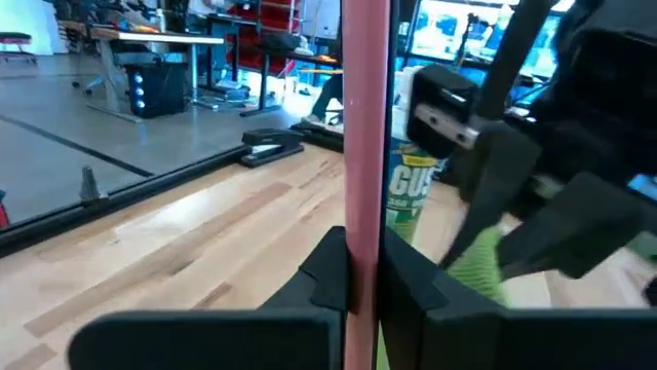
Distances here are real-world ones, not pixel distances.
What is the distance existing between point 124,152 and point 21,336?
264.2cm

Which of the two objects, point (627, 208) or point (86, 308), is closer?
point (627, 208)

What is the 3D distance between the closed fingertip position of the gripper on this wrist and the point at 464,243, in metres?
0.060

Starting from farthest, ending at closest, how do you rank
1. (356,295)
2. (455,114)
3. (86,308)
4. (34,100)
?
(34,100) > (86,308) > (455,114) > (356,295)

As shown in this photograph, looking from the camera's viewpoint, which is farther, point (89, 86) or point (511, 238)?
point (89, 86)

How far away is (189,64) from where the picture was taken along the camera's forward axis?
3667 millimetres

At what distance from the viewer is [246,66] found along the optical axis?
4.072 metres

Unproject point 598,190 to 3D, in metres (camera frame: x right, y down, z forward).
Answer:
(0.112, 0.001, 0.138)

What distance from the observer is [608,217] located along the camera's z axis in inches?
5.30

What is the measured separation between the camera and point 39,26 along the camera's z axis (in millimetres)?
4122

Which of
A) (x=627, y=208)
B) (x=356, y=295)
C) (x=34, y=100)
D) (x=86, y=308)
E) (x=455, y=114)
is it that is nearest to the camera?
(x=356, y=295)

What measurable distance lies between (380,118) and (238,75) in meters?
4.559

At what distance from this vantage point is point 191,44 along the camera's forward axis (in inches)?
141.19

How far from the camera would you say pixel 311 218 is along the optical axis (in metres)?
0.459

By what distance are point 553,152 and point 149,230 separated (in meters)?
0.395

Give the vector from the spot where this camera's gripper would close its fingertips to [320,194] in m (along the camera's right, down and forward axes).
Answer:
(-0.026, -0.009, 0.419)

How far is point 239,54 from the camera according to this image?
3.986 m

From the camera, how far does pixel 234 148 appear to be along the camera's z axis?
1.945 feet

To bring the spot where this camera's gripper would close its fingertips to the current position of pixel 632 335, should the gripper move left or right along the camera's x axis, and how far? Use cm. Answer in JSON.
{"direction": "right", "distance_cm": 2.2}

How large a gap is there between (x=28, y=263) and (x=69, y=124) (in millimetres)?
3249

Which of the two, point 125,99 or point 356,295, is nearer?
point 356,295

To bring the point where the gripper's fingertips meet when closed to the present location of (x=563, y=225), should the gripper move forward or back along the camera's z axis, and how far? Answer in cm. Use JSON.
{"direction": "forward", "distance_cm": 3.1}

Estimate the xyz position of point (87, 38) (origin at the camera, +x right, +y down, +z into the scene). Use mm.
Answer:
(-2184, -1344, 2955)

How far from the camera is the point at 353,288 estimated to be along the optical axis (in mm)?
85

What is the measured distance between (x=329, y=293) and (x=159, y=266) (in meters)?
0.326

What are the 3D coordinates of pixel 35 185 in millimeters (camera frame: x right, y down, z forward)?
(-1718, -17, 1913)

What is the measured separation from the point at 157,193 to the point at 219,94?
13.278 ft
